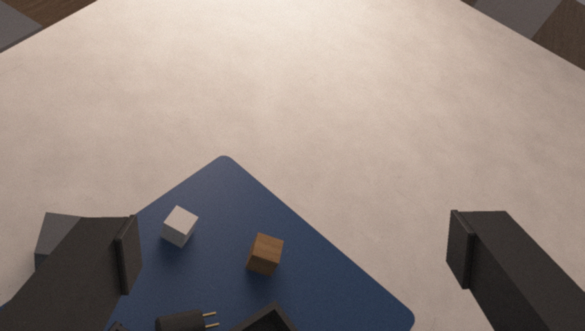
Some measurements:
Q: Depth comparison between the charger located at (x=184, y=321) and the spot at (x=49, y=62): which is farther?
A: The spot at (x=49, y=62)
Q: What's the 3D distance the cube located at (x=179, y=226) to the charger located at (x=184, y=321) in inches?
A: 4.4in
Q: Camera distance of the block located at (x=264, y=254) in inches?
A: 24.0in
